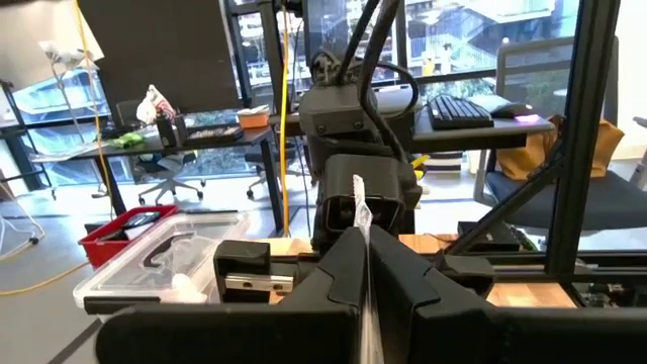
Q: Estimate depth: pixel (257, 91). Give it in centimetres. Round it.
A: Its depth is about 332 centimetres.
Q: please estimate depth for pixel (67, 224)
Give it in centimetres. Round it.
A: It's 313 centimetres away.
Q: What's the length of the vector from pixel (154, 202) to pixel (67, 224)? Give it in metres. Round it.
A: roughly 0.78 metres
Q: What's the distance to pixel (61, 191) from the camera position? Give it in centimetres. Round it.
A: Depth: 391 centimetres.
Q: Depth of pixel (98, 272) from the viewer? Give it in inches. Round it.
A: It's roughly 20 inches from the lens.
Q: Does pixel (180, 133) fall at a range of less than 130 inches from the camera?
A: Yes
